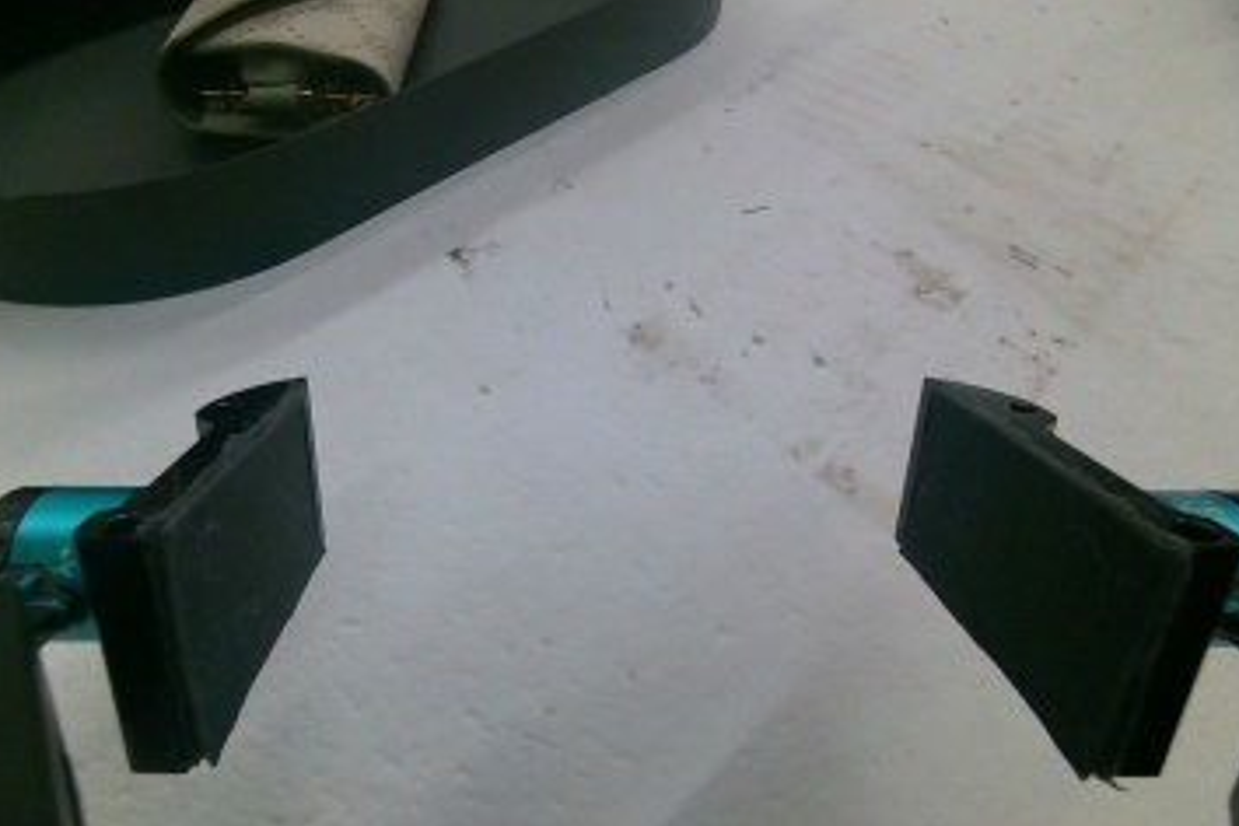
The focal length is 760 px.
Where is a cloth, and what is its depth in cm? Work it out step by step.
Pixel: (295, 50)
Edge pixels: (162, 66), (407, 66)
Size in the image = 407 - 162 = 245 px
Actual size ~ 6.4 cm
Depth = focal length * actual size / size in the image = 760 * 6.4 / 245 = 19.9 cm
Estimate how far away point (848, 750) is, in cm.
11.8
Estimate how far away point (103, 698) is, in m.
0.101
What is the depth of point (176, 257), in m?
0.166
